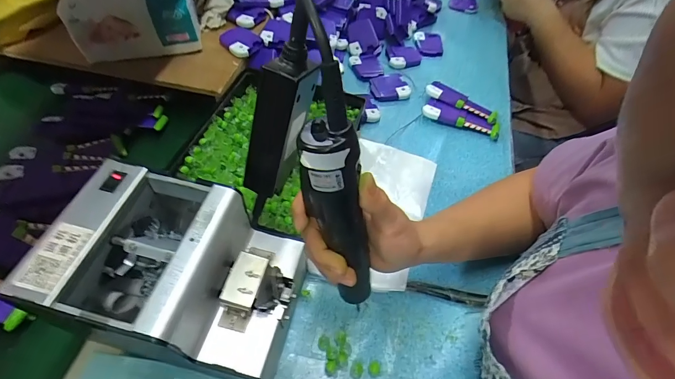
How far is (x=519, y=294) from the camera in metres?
0.276

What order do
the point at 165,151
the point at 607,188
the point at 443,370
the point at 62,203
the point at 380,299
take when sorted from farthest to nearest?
the point at 165,151
the point at 62,203
the point at 380,299
the point at 443,370
the point at 607,188

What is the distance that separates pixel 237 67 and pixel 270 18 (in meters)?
0.142

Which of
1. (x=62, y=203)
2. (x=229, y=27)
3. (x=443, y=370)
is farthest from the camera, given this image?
(x=229, y=27)

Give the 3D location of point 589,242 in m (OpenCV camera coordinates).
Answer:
(0.171, 0.036, 0.239)

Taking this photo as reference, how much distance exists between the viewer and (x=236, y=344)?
0.307 m

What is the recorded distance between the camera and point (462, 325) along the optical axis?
38.2 centimetres

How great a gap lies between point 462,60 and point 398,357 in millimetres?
578

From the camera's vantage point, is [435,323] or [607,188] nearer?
[607,188]

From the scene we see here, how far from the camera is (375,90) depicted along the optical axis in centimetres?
60.3

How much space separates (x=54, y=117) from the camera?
509 millimetres

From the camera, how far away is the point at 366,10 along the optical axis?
70.9 cm

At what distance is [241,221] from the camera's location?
0.348 meters

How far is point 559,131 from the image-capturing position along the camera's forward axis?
0.882 m

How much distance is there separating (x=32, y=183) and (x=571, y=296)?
22.62 inches

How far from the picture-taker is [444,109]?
0.569 metres

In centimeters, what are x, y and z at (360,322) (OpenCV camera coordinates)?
(2.4, 14.4, 37.9)

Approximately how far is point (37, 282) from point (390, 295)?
310mm

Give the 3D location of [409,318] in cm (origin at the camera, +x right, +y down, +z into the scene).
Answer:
(7.9, 14.1, 38.2)

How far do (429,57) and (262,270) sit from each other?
1.962 feet

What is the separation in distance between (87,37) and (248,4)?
0.271 m

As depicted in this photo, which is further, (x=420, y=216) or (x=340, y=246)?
(x=420, y=216)

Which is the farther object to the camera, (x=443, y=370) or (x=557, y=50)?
(x=557, y=50)
